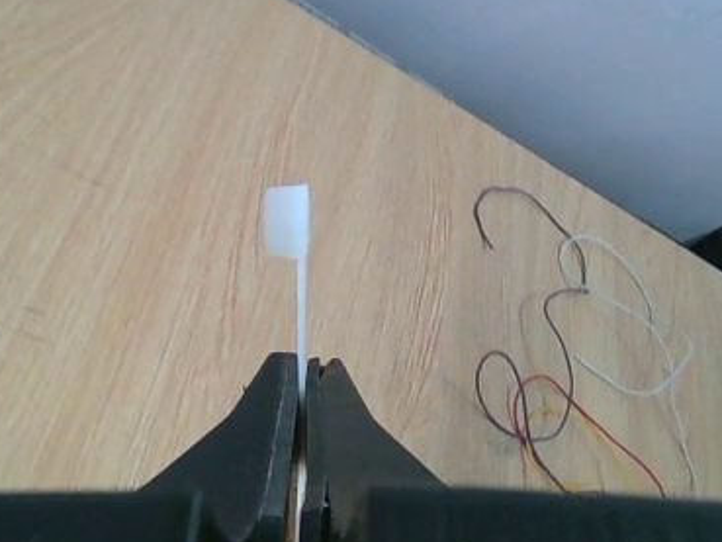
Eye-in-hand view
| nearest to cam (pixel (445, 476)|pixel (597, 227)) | Pixel (445, 476) |
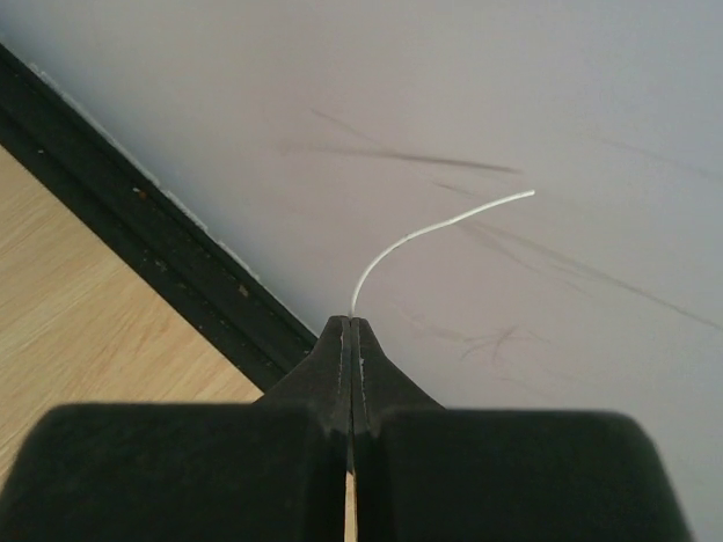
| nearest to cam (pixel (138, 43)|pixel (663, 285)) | Pixel (663, 285) |
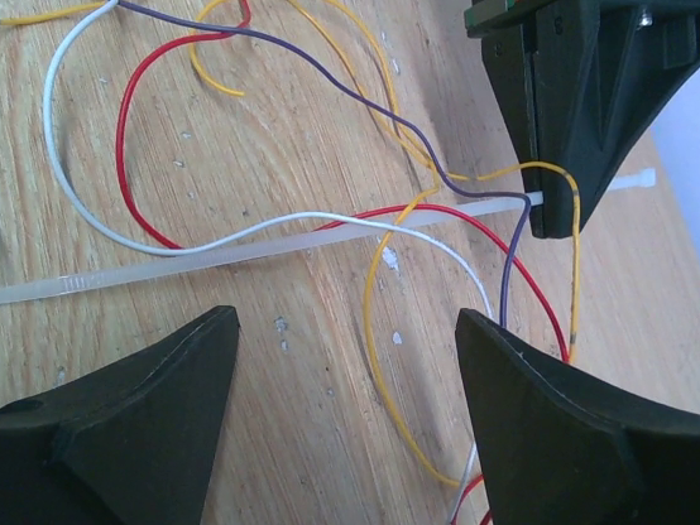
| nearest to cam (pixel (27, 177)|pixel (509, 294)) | Pixel (27, 177) |
